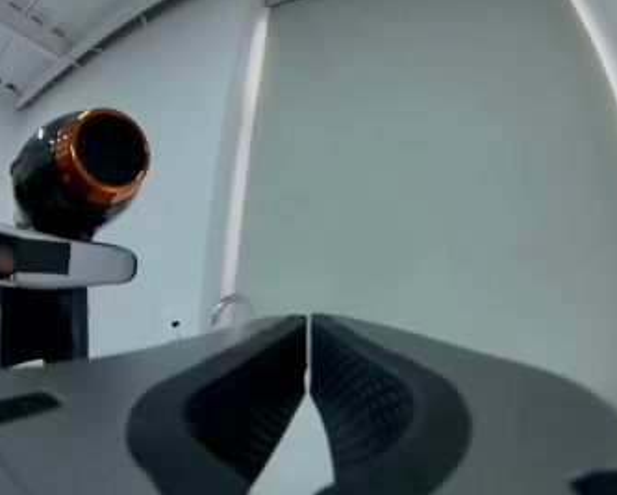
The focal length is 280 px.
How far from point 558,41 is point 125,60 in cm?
231.5

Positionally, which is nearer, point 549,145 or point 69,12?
point 549,145

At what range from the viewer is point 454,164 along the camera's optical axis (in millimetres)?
804

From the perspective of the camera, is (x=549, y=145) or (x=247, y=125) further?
(x=247, y=125)

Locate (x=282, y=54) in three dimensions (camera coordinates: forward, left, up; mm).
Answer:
(1049, 122, 852)

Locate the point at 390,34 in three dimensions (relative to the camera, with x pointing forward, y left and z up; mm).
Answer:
(874, -335, 832)

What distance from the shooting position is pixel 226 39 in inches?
39.19

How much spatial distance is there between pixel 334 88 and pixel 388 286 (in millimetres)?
755

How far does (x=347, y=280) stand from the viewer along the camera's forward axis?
0.926 m

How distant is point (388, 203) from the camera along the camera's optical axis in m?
0.883

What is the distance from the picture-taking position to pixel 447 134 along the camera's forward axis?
0.810 metres

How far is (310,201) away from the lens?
98.1 centimetres

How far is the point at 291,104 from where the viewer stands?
1024 millimetres

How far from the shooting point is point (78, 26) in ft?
4.449

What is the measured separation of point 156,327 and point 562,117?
1634mm

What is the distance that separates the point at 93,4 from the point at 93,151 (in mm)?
2334

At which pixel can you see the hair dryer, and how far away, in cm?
(82, 165), 13.4 cm

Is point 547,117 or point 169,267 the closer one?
point 547,117
